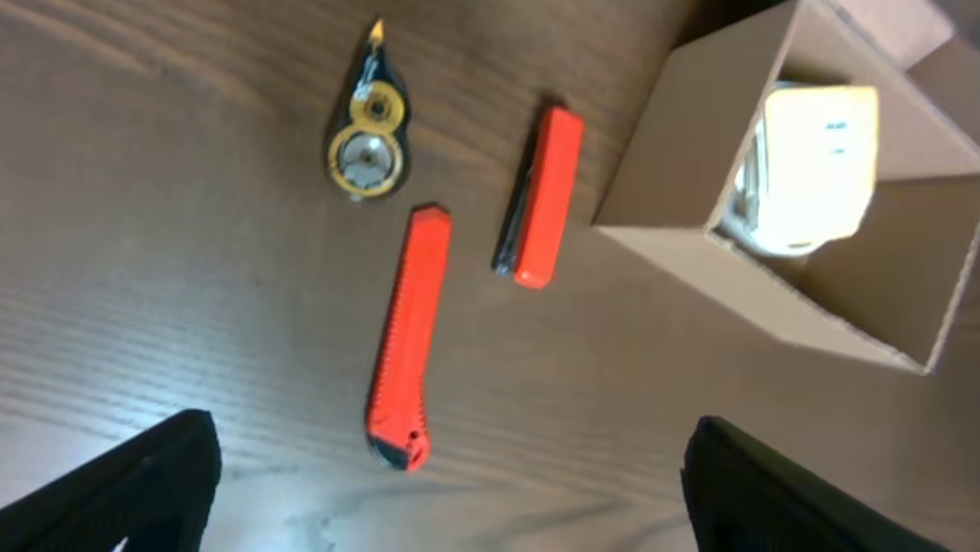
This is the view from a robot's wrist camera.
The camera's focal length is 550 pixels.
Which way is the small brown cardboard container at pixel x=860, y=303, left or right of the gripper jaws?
right
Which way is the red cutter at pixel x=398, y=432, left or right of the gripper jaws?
left
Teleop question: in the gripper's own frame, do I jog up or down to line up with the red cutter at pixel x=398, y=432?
down
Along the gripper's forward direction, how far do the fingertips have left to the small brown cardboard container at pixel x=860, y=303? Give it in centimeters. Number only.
24.7
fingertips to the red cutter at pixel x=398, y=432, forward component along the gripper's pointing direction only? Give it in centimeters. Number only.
15.7
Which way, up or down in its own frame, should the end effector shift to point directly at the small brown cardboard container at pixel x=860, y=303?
down
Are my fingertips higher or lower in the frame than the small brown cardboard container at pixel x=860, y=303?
lower
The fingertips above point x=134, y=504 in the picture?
yes
